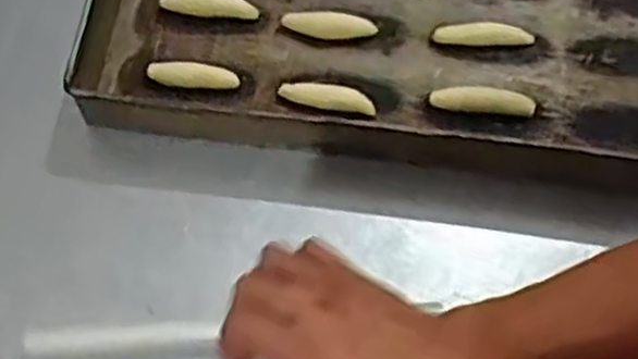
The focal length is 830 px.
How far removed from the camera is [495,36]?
2.219 ft

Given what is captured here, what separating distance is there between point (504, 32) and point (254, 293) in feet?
1.028

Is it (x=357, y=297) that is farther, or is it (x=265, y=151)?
(x=265, y=151)

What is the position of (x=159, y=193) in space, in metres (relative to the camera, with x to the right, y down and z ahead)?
(-0.120, 0.010, 0.620)

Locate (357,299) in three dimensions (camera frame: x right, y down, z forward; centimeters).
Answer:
(2.3, 7.1, 49.5)

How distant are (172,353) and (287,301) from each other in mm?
112

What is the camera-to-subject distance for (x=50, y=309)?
58.3 cm

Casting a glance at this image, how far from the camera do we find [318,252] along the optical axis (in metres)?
0.533

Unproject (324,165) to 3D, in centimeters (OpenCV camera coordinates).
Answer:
(0.4, -1.0, 63.4)

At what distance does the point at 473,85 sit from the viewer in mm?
651

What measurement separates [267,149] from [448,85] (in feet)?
0.485

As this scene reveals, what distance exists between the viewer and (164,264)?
0.590 m

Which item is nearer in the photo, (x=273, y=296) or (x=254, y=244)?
(x=273, y=296)

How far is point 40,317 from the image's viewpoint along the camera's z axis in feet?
1.906

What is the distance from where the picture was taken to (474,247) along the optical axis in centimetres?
60.1

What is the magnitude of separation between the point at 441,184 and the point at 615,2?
0.703ft

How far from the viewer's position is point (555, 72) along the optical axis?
2.194 ft

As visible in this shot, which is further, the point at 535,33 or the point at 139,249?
the point at 535,33

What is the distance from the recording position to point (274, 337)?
0.491m

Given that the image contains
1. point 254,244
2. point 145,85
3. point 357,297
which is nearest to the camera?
point 357,297

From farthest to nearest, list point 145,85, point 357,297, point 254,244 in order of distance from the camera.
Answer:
point 145,85, point 254,244, point 357,297

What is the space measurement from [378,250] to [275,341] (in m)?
0.133

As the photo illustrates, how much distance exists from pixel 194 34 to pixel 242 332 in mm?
276
